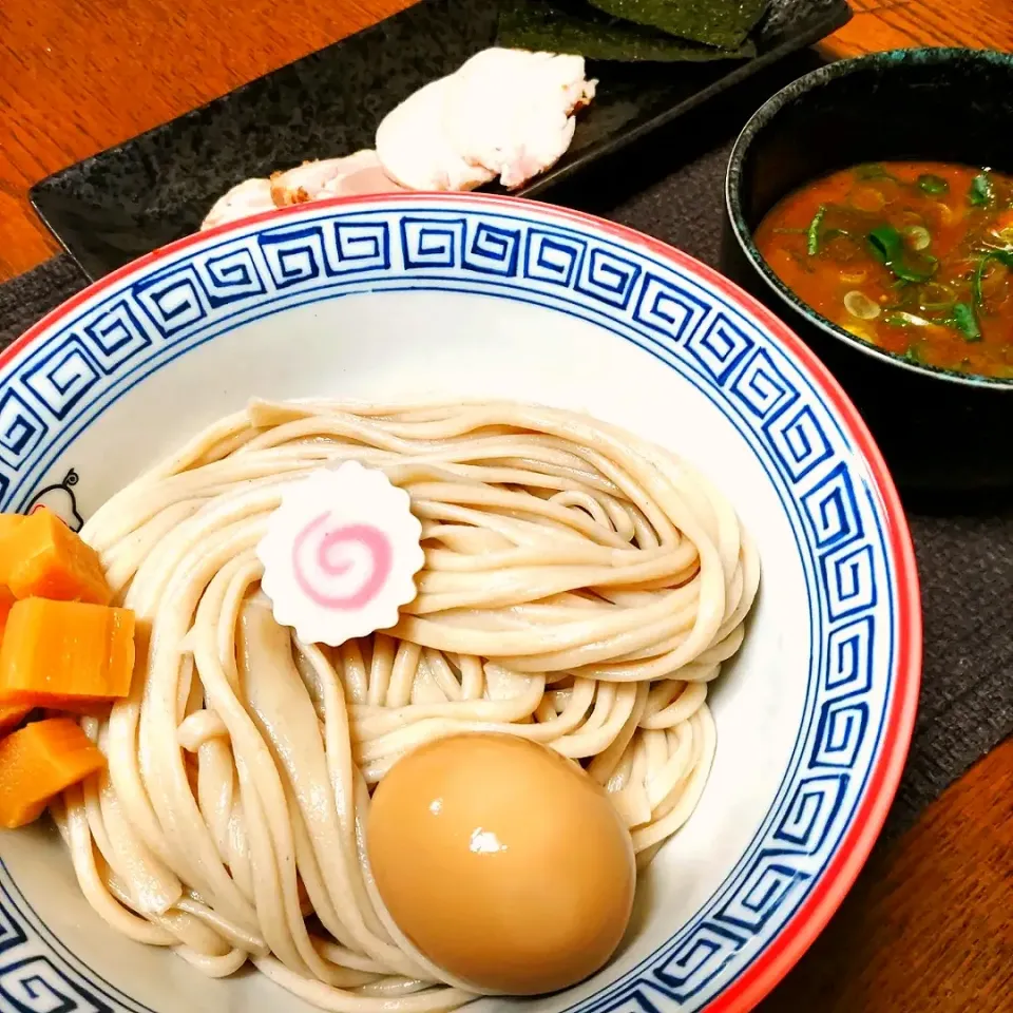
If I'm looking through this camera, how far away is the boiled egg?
10.3 inches
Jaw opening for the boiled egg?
1.8 inches
